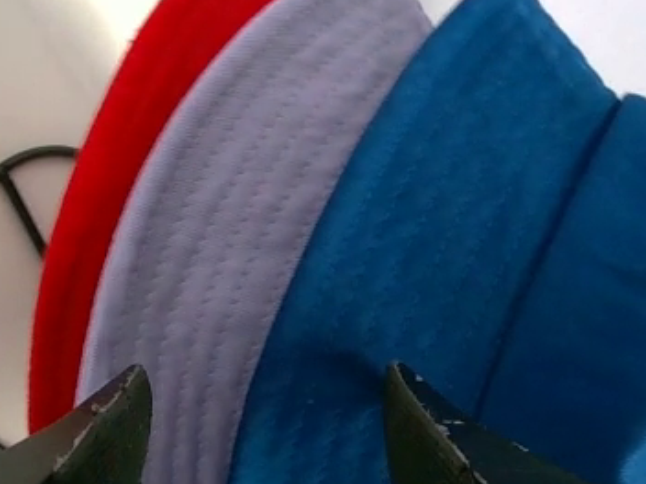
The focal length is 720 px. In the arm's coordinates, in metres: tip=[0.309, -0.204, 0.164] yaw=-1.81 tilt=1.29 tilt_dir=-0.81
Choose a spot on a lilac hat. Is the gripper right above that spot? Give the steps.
Lilac hat: at (230, 292)
Going straight down, the gripper lands at: (249, 382)
Error right in the picture ~ 0.006 m, ignoring height (the point only appears left of the landing spot because of the viewpoint)
Error up in the picture ~ 0.019 m
Picture right, in the arm's axes = (cos(yaw), sin(yaw)) = (cos(-1.81), sin(-1.81)) = (-0.237, -0.972)
Picture up, in the arm's axes = (-sin(yaw), cos(yaw)) = (0.972, -0.237)
Move = error right * picture right + error up * picture up = 0.006 * (-0.237, -0.972) + 0.019 * (0.972, -0.237) = (0.017, -0.010) m
Goal = tip + move = (0.309, -0.204) + (0.017, -0.010) = (0.326, -0.214) m
Length of the move = sqrt(0.017**2 + (-0.010)**2) = 0.01972 m
Lined up (within 0.02 m)? 0.01972 < 0.02, so yes
